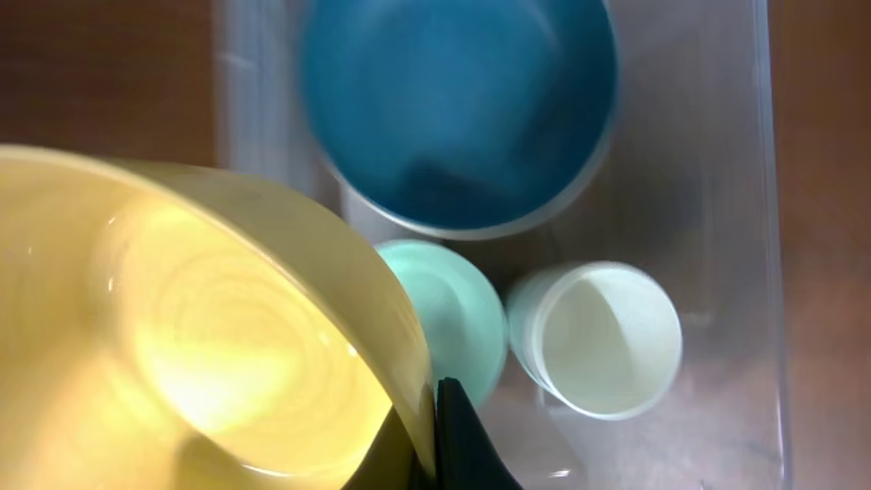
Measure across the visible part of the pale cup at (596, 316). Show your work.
Physical size ≈ 8.2 cm
Opposite edges: (596, 262), (596, 418)
Apparent size = 418 - 262 = 156 px
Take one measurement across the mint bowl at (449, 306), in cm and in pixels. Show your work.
Physical size ≈ 11.7 cm
Opposite edges: (423, 241), (490, 392)
Apparent size = √((490 - 423)² + (392 - 241)²) = 165 px
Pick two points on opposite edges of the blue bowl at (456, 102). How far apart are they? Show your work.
Physical size ≈ 19.6 cm
Opposite edges: (309, 120), (611, 120)
Apparent size = 611 - 309 = 302 px
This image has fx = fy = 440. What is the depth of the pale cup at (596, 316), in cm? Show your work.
Depth = focal length × physical size / apparent size = 440 × 8.2 / 156 = 23.1 cm
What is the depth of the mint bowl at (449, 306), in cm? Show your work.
Depth = focal length × physical size / apparent size = 440 × 11.7 / 165 = 31.2 cm
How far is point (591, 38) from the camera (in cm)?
29.6
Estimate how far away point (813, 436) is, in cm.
38.4
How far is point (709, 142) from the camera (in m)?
0.385
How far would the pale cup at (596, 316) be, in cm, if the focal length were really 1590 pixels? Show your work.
Depth = focal length × physical size / apparent size = 1590 × 8.2 / 156 = 83.6 cm
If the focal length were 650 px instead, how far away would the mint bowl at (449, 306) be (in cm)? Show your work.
Depth = focal length × physical size / apparent size = 650 × 11.7 / 165 = 46.1 cm
